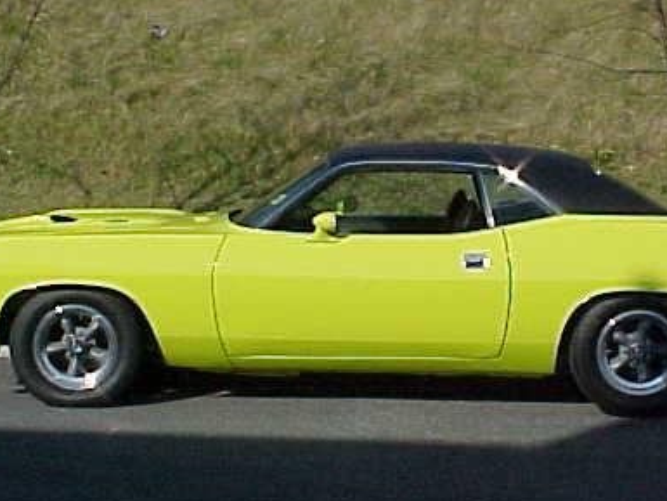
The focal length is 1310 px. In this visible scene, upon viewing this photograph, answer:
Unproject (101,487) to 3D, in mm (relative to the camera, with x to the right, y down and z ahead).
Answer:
(-931, 952, 5290)

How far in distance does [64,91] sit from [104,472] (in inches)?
425

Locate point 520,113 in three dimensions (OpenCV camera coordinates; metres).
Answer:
(2.18, -1.59, 15.16)

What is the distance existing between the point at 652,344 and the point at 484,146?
1434mm

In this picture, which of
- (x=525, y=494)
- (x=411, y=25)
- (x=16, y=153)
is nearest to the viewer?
(x=525, y=494)

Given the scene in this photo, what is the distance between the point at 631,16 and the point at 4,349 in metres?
11.1

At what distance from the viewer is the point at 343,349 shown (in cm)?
638

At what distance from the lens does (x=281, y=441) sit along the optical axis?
19.8 feet

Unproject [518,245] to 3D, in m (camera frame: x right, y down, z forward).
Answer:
(0.90, -0.03, 6.36)

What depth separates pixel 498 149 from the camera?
6945 millimetres

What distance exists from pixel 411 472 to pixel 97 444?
4.76 feet

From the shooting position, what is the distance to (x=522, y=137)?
14.7 metres

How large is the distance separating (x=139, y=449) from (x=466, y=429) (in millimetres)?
1551

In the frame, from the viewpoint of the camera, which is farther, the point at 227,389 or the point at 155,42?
the point at 155,42

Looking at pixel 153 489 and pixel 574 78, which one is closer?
pixel 153 489

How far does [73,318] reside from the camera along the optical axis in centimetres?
659

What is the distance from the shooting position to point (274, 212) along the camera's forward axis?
6583 mm

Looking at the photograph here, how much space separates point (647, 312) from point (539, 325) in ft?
1.76

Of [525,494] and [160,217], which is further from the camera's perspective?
[160,217]

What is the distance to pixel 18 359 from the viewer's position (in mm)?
6541

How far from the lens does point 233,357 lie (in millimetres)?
6472

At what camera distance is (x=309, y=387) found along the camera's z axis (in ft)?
23.3

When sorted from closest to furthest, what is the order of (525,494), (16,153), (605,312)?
1. (525,494)
2. (605,312)
3. (16,153)
